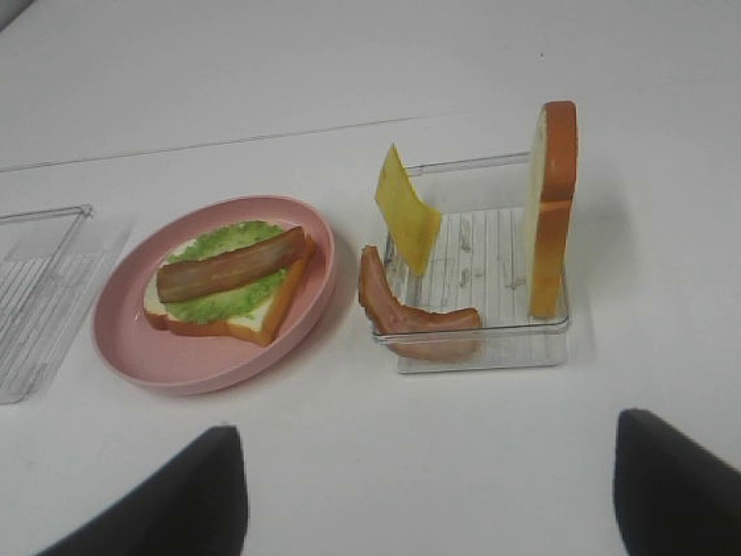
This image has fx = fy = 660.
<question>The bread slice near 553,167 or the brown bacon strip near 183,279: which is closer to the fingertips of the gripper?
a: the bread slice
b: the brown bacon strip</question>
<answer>a</answer>
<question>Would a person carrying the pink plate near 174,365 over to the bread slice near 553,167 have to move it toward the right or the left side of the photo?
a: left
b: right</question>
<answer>b</answer>
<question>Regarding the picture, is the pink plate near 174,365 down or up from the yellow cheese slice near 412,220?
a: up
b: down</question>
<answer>b</answer>
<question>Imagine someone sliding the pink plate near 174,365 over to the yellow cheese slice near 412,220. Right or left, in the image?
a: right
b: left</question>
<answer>a</answer>
